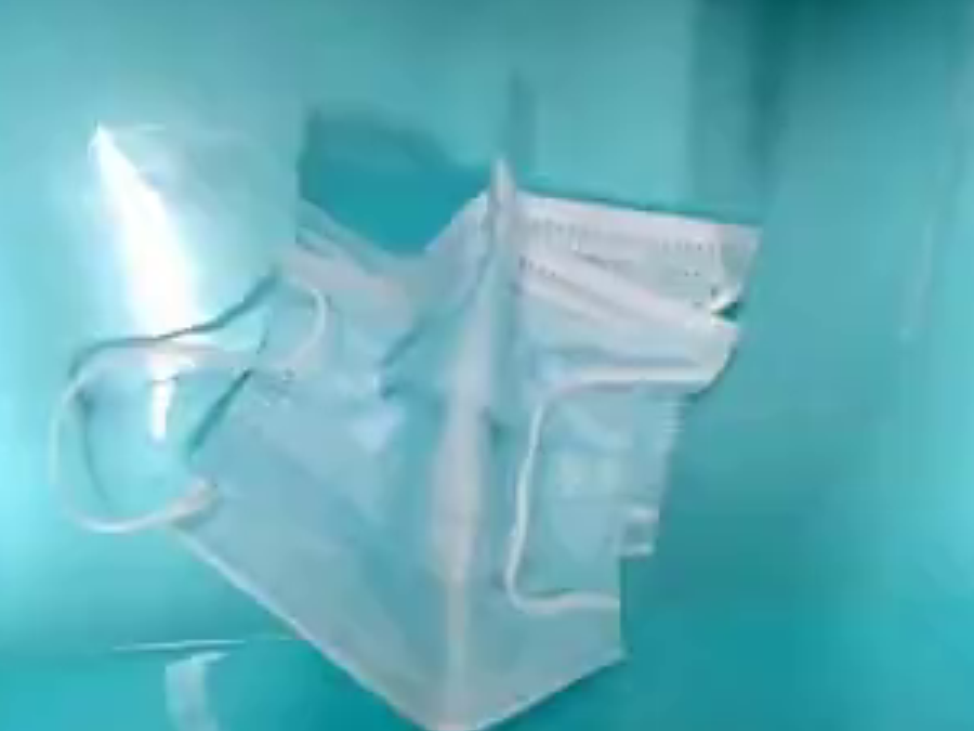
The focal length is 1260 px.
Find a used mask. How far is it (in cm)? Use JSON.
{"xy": [469, 427], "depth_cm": 25.6}
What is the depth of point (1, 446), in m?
0.289
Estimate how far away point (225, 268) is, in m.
0.278
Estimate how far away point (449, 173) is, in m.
0.276
